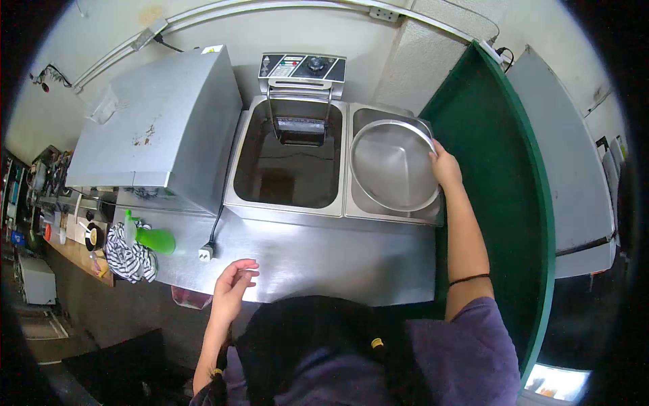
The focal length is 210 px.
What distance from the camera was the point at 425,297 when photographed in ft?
1.858

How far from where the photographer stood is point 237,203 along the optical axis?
0.437m

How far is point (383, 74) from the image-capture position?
0.719 meters

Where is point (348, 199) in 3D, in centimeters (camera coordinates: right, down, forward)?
(6.6, -2.0, 45.1)

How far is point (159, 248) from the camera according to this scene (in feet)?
1.728

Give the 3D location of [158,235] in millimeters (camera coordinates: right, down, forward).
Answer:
(-532, 88, 537)

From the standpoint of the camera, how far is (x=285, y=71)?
0.444 meters

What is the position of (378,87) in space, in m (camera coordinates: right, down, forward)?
(0.243, -0.491, 0.709)

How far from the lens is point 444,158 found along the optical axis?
42.7cm

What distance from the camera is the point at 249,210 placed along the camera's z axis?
1.842ft

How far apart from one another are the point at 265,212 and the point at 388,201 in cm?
35.3

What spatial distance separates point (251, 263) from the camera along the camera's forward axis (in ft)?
1.228

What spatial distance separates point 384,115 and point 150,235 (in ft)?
2.759

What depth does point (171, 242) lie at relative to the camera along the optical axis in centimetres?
53.5
